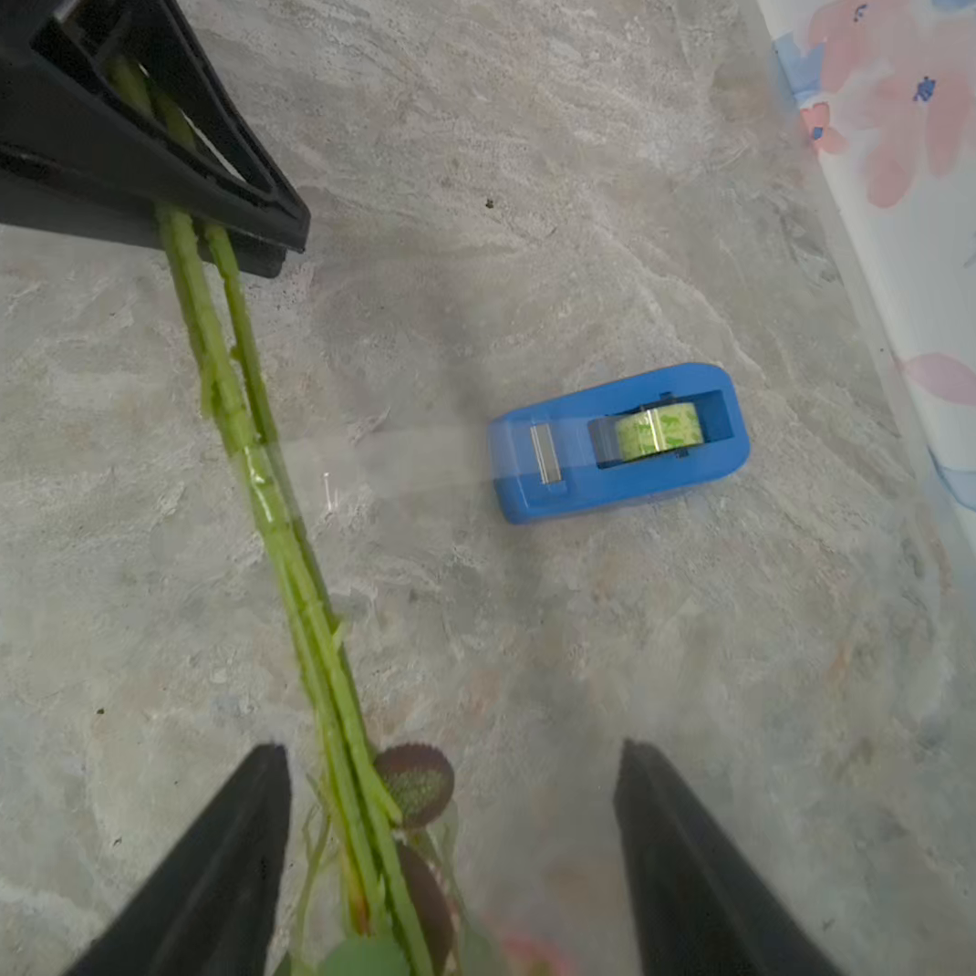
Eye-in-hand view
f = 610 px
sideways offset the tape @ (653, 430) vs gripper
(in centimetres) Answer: right: 8.4
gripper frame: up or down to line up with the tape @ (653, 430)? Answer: down
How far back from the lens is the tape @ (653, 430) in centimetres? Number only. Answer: 27.7
